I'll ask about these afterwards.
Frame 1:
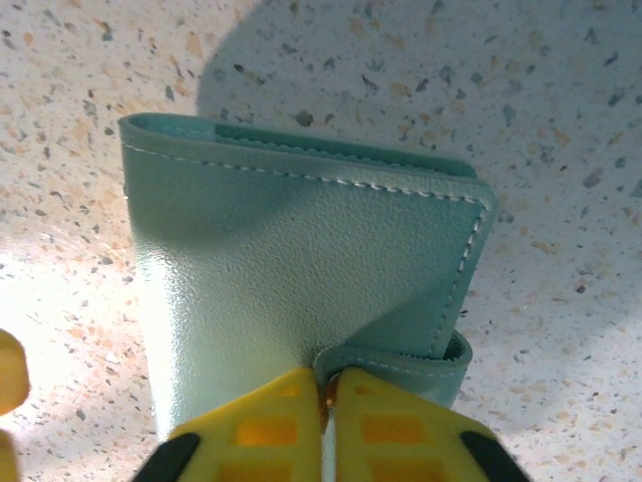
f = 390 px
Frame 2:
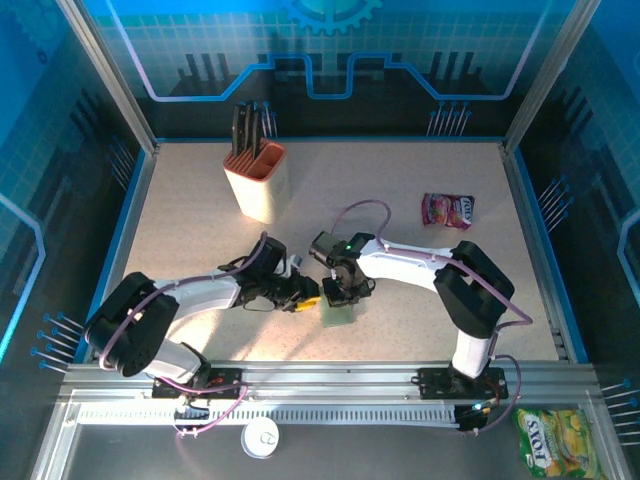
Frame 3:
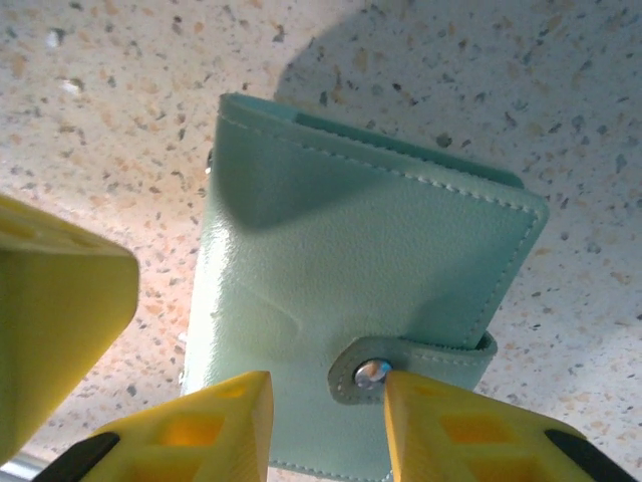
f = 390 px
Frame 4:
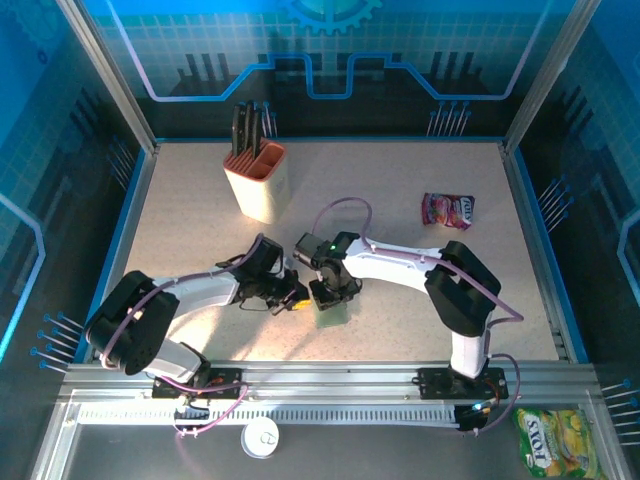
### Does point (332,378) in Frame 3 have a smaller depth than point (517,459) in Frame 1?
Yes.

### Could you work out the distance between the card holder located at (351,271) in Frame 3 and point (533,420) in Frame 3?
1.8 in.

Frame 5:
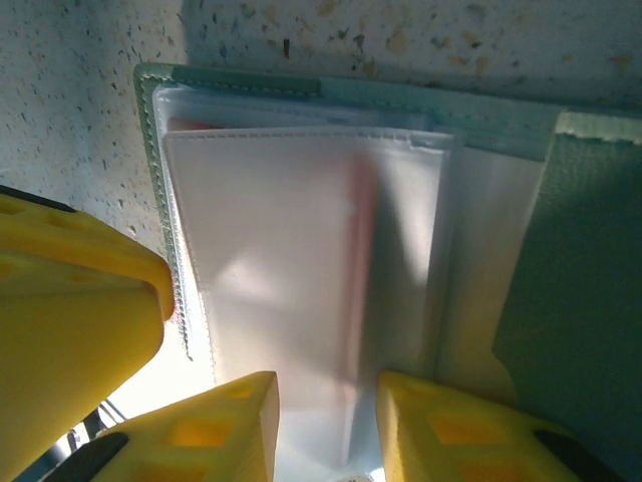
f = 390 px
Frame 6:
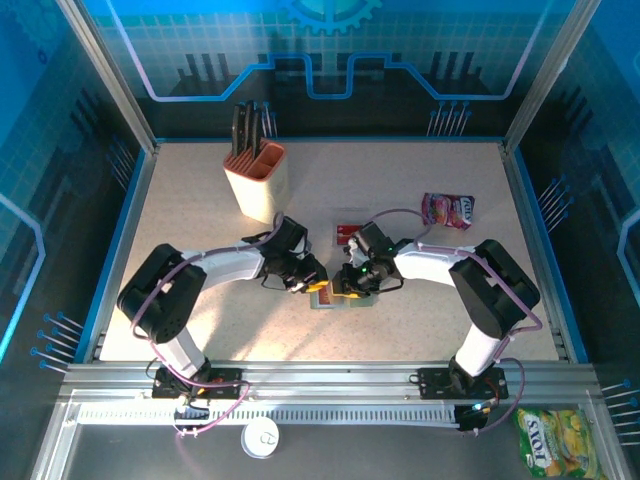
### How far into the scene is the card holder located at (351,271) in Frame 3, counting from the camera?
3.6 in.

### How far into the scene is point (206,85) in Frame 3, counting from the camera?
3.8 in.

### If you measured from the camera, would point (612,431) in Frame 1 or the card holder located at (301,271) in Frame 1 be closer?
The card holder located at (301,271) in Frame 1.

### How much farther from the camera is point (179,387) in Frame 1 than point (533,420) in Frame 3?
1.4 in.

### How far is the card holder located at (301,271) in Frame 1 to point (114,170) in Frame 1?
2.2 in.

